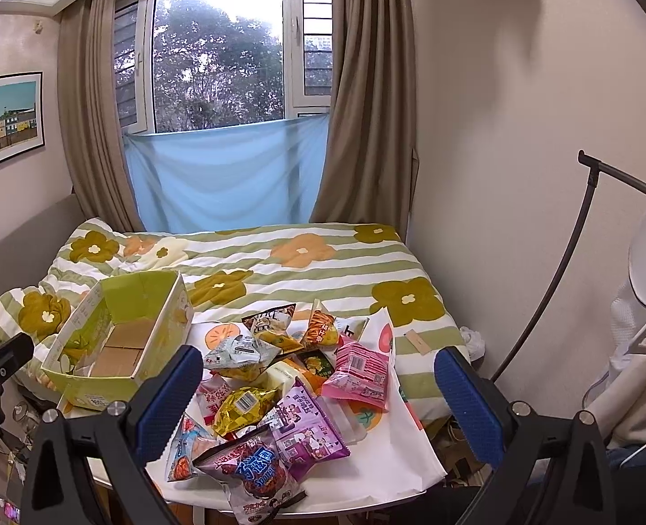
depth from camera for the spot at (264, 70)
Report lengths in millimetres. 1304
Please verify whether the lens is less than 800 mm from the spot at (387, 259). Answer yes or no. No.
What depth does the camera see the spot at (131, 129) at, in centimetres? 128.9
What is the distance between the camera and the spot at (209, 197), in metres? 1.609
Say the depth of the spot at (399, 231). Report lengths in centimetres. 157.3
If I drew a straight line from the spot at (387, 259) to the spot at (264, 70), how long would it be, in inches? 50.0
